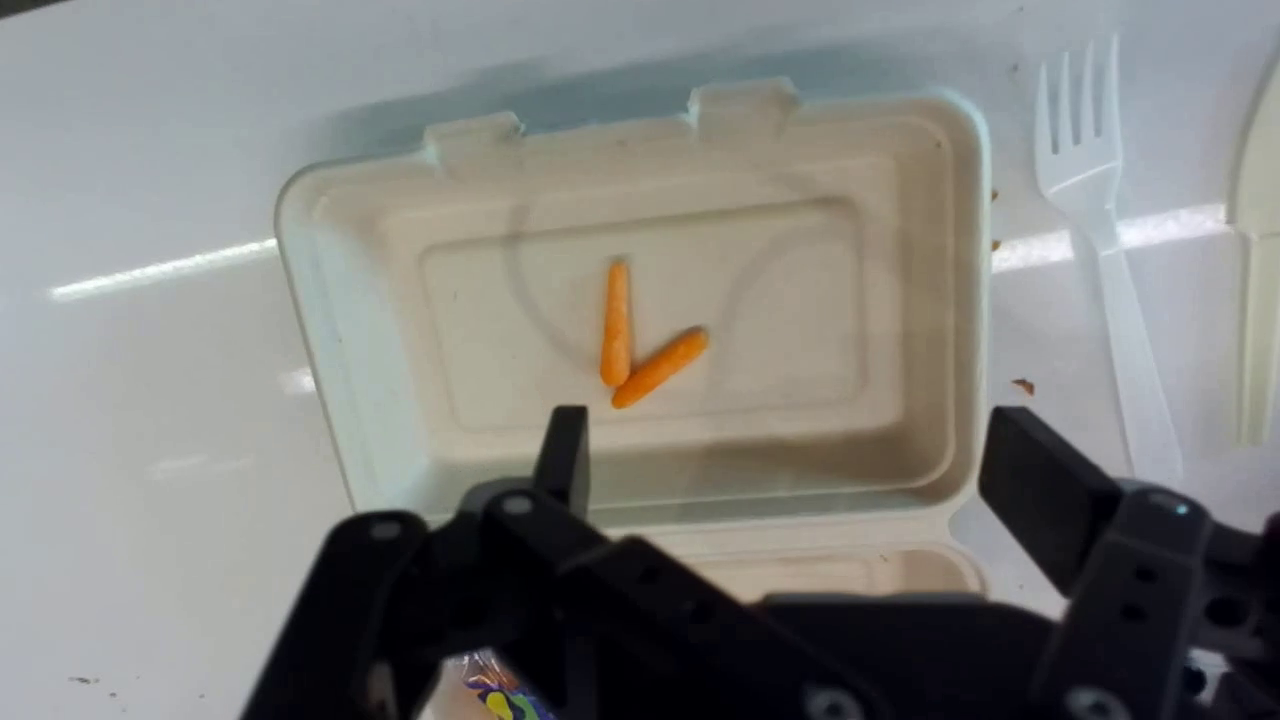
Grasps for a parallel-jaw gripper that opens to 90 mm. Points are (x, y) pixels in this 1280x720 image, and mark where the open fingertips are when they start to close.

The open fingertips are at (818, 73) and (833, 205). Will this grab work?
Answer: No

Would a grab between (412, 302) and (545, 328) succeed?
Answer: No

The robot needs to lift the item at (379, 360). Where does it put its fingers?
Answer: [[572, 86], [591, 213]]

